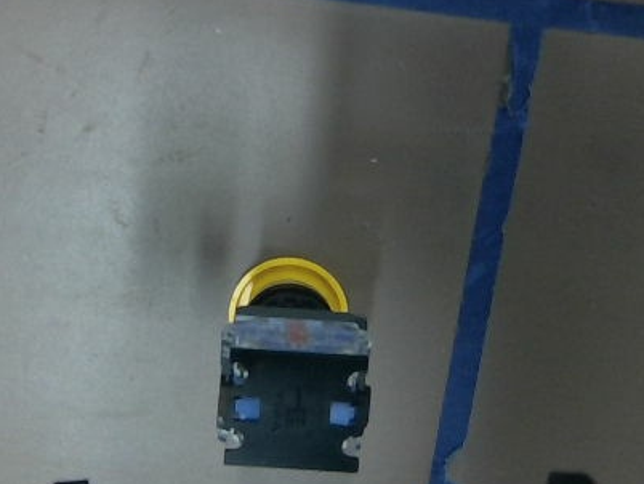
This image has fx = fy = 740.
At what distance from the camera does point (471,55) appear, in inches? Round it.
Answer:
around 9 in
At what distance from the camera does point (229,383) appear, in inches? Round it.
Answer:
around 7 in
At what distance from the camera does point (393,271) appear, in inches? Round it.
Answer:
around 10 in
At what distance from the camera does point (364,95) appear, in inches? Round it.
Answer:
around 9 in
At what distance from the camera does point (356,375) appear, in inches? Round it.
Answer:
around 7 in
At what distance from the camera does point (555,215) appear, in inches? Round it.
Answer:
around 10 in
